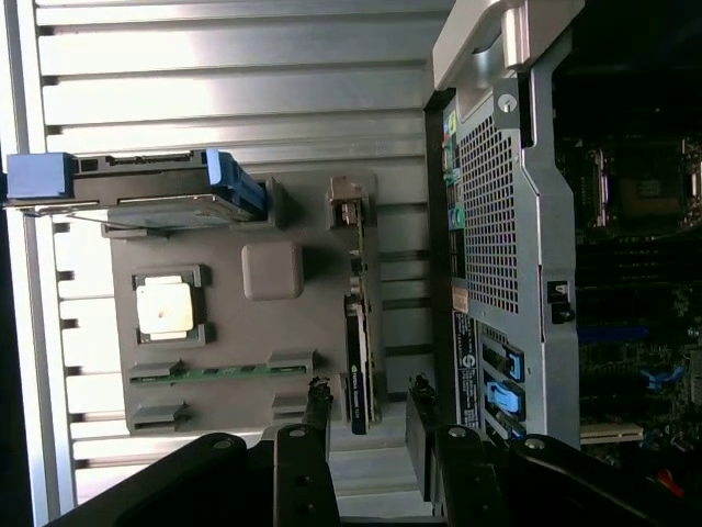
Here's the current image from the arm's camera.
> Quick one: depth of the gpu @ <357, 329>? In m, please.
Looks like 0.282 metres.
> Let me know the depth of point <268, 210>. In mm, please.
Estimated at 316 millimetres.
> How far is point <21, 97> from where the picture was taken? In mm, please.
Its depth is about 351 millimetres.
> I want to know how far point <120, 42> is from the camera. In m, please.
Roughly 0.352 metres.
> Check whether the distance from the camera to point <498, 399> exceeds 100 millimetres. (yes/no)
Yes
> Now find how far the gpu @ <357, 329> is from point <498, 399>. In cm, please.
I'd say 9.5 centimetres.
